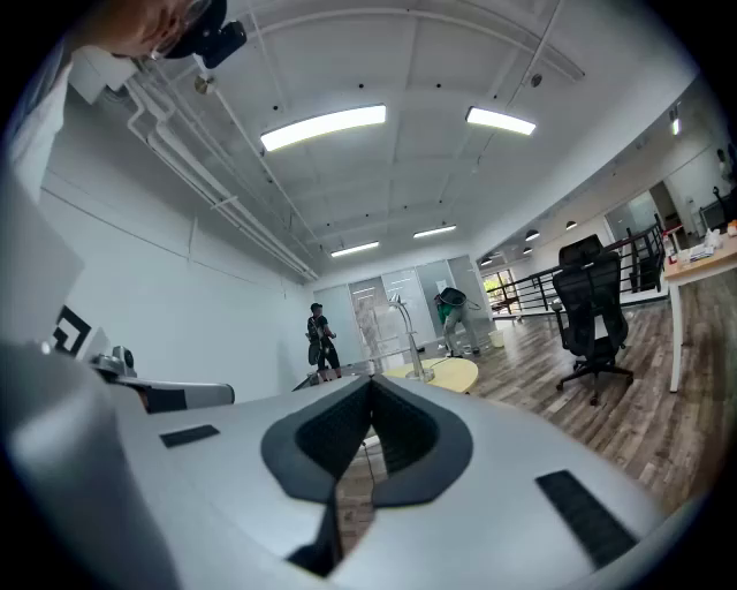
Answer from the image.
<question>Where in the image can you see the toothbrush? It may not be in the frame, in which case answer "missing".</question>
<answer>missing</answer>
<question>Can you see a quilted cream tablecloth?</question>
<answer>No</answer>
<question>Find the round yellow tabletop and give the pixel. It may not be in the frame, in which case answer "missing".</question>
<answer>column 453, row 373</answer>
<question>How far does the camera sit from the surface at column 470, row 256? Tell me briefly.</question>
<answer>Estimated at 18 ft.</answer>
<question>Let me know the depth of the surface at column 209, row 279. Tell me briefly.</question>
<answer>Depth: 6 ft.</answer>
